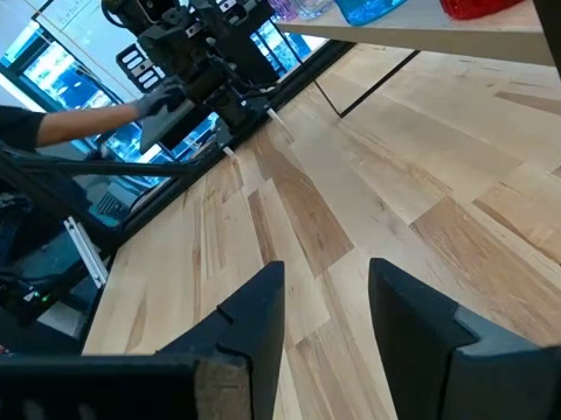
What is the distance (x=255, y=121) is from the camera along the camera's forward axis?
2.350 ft

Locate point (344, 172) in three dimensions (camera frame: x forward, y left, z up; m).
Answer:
(0.412, -0.070, 0.041)

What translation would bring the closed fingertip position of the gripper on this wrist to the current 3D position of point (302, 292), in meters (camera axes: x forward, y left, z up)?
(0.216, -0.005, -0.052)

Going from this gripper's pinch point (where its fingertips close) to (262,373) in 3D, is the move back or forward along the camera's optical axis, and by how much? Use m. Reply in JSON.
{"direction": "back", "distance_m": 0.040}

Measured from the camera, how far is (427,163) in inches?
12.99

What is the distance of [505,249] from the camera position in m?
0.23

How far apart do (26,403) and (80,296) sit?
92.5 cm

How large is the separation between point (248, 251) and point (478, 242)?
25.3 cm

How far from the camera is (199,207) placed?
63.6cm

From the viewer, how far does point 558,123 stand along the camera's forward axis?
0.27 meters

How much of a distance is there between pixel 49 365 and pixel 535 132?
32.6 centimetres

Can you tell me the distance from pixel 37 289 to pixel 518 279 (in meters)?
0.92

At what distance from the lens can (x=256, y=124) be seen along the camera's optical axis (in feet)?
2.36

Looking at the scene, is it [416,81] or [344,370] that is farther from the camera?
[416,81]

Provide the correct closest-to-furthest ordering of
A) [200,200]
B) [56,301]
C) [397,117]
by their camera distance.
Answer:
[397,117], [200,200], [56,301]

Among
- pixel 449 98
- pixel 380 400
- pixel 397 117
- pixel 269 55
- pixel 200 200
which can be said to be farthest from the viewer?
pixel 269 55

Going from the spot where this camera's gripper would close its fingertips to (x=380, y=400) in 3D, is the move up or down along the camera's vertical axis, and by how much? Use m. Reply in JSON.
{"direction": "down", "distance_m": 0.092}

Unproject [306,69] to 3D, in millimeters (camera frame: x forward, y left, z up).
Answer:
(727, -51, 270)

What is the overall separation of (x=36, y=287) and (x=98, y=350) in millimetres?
439

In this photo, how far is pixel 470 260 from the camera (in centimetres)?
23.9

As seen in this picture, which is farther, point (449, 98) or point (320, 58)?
point (320, 58)

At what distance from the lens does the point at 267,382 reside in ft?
0.24

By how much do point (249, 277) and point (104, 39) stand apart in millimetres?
3306

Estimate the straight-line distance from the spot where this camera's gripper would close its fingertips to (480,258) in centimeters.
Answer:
16.9

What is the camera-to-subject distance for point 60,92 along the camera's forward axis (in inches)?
133.62

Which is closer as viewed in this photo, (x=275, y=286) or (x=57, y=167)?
(x=275, y=286)

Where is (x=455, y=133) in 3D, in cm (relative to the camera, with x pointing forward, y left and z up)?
(33.3, -15.6, 6.8)
